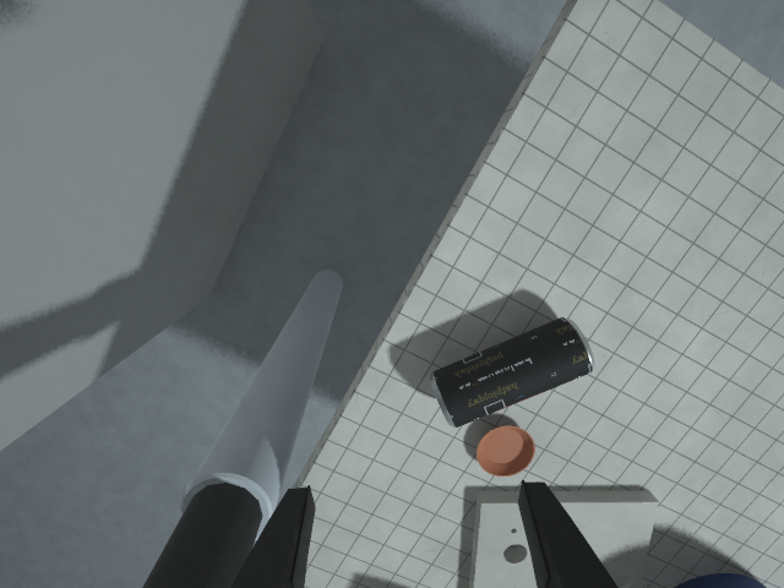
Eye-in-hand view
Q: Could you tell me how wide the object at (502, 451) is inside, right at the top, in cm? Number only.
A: 5.5
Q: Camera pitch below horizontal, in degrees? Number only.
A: 74
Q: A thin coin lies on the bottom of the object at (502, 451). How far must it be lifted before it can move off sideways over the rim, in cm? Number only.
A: 0.9
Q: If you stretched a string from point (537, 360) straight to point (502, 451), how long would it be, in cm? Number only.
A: 12.9
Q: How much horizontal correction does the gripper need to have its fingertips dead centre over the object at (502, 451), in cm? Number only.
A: 22.0
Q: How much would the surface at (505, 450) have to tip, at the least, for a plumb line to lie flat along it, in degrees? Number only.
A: 90
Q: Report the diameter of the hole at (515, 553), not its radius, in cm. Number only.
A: 2.5
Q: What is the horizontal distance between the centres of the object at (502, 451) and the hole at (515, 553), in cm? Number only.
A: 12.3
